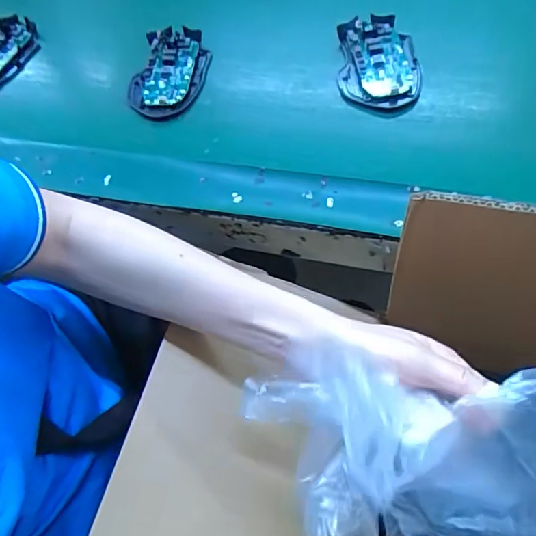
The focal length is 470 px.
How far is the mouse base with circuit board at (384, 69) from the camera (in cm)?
44.5
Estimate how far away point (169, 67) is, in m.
0.475
